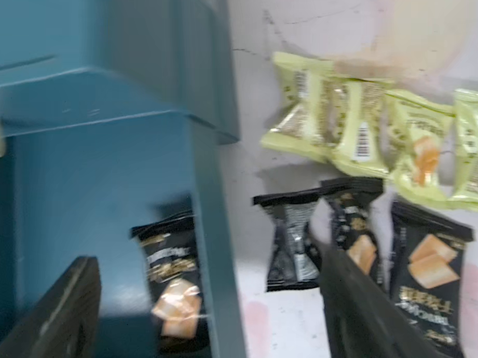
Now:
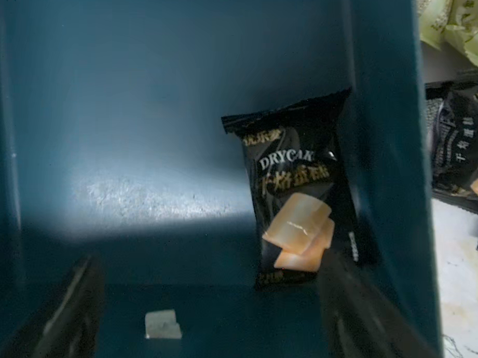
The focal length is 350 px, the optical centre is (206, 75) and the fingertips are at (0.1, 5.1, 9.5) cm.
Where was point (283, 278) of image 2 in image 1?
[170, 345]
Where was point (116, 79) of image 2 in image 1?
[81, 201]
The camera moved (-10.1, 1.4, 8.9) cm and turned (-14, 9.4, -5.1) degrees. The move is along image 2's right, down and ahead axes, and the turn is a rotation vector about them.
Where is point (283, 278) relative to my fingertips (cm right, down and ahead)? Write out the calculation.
In image 1: (170, 345)
Lens distortion: small
Without the rotation = (170, 345) rotated by (14, -9.4, 5.1) degrees = (101, 228)
Disparity in x = 101 - 283 = -182 px
Pixels from centre = 101 - 206 = -105 px
Depth = (focal length × move right - pixels from centre × move ahead) / disparity = (350 × (-10.1) - (-105) × 8.9) / (-182) = (-3535 - (-934.5)) / (-182) = -2600.5 / (-182) = 14.3 cm
Right of the camera ≈ 3.1 cm
Down from the camera ≈ 7.8 cm
Offset = (right, down, depth) - fingertips = (3.1, 7.8, 14.3) - (0.1, 5.1, 9.5) = (3.0, 2.7, 4.8) cm
Between the fingers? no
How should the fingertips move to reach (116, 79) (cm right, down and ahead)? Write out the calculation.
In image 1: (81, 201)
Lens distortion: small
Without the rotation = (81, 201) rotated by (14, -9.4, 5.1) degrees = (13, 102)
Disparity in x = 13 - 116 = -103 px
Pixels from centre = 13 - 206 = -193 px
Depth = (focal length × move right - pixels from centre × move ahead) / disparity = (350 × (-10.1) - (-193) × 8.9) / (-103) = (-3535 - (-1717.7)) / (-103) = -1817.3 / (-103) = 17.6 cm
Right of the camera = (x - centre x) × depth / focal length = (116 - 206) × 17.6 / 350 = -4.5 cm
Down from the camera = (y - centre y) × depth / focal length = (79 - 75) × 17.6 / 350 = 0.2 cm
Offset = (right, down, depth) - fingertips = (-4.5, 0.2, 17.6) - (0.1, 5.1, 9.5) = (-4.6, -4.9, 8.1) cm
Between the fingers? no
